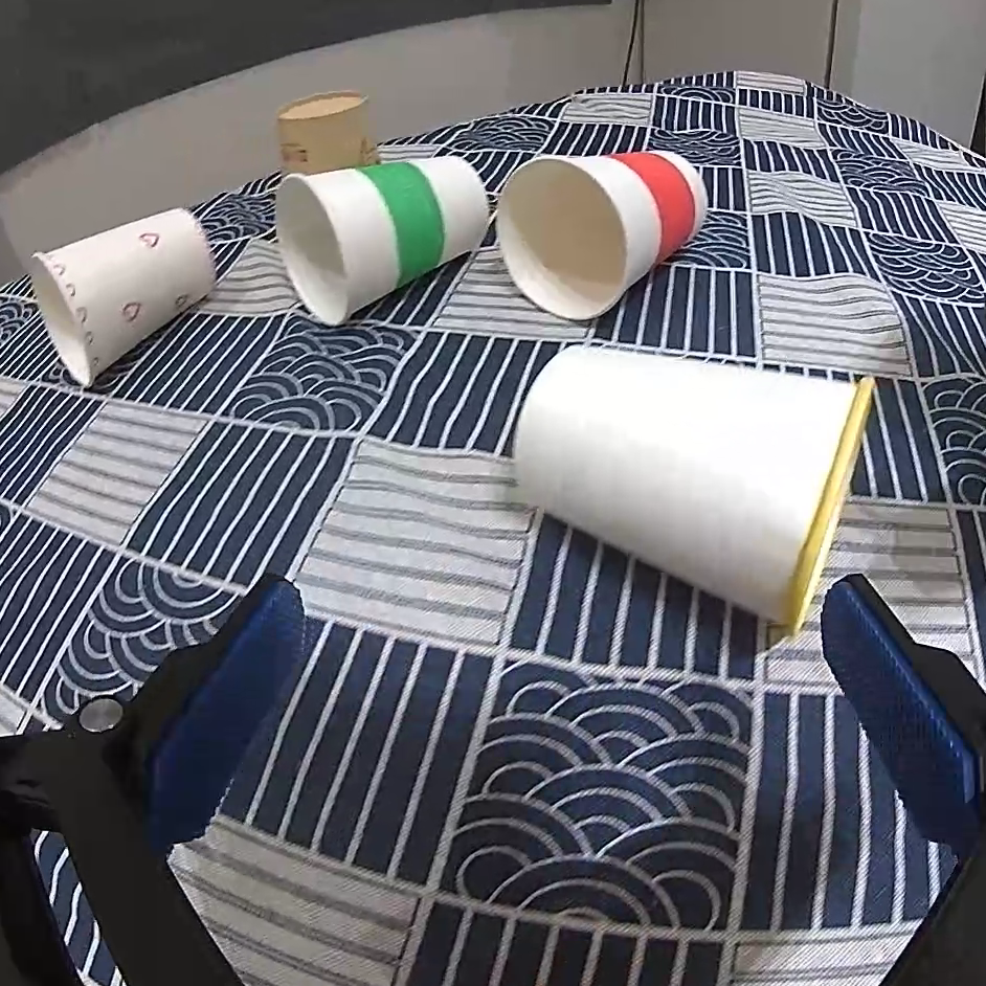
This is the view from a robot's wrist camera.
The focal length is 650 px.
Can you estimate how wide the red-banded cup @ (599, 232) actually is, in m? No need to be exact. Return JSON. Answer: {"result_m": 0.07}
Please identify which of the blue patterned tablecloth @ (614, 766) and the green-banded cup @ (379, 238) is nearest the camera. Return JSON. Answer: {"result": "blue patterned tablecloth"}
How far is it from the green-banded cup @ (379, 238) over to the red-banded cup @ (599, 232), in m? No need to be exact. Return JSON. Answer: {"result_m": 0.10}
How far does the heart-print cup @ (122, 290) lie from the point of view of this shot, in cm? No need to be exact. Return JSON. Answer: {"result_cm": 25}
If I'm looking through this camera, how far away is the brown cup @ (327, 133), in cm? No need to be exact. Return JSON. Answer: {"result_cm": 29}
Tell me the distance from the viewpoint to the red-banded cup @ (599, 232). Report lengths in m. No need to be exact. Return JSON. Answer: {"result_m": 0.27}
